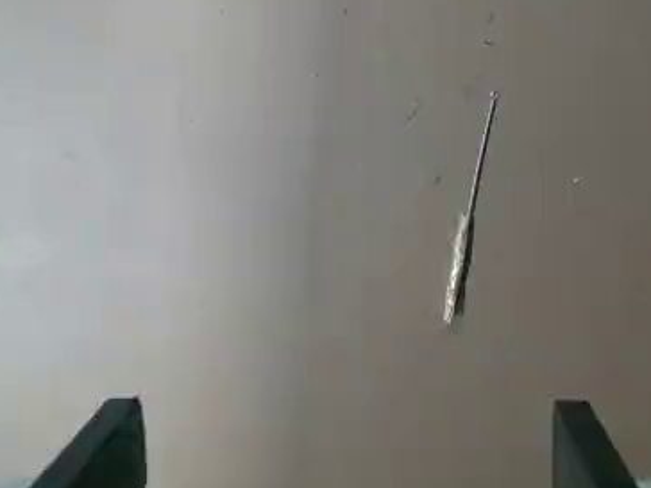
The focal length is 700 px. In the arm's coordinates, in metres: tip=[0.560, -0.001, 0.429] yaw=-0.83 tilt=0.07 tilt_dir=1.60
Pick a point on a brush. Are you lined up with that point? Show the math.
Brush: at (460, 256)
Where the gripper would land: (411, 195)
Offset right in the image: about 0.041 m
Offset up in the image: about -0.052 m
Image right, in the arm's axes = (cos(yaw), sin(yaw)) = (cos(-0.83), sin(-0.83)) = (0.675, -0.738)
Image up, in the arm's axes = (-sin(yaw), cos(yaw)) = (0.738, 0.675)
Move = offset right * image right + offset up * image up = 0.041 * (0.675, -0.738) + (-0.052) * (0.738, 0.675) = (-0.011, -0.065) m
Target = tip + move = (0.560, -0.001) + (-0.011, -0.065) = (0.549, -0.066) m
Distance to move = sqrt((-0.011)^2 + (-0.065)^2) = 0.066 m
Lined up (within 0.02 m)? 0.066 >= 0.02, so no
